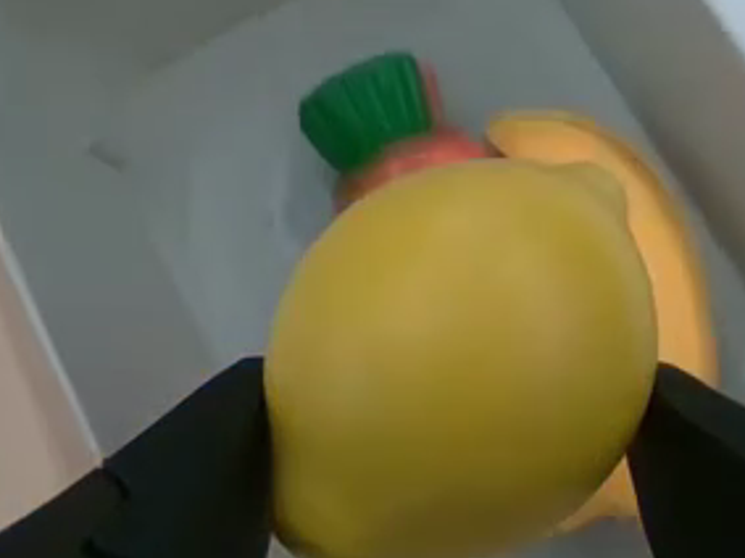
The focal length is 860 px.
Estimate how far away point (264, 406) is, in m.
0.09
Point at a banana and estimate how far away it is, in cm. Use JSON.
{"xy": [533, 135], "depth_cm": 18.9}
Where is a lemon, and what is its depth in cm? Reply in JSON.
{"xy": [464, 359], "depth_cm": 7.3}
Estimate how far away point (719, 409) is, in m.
0.09
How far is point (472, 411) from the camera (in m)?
0.07
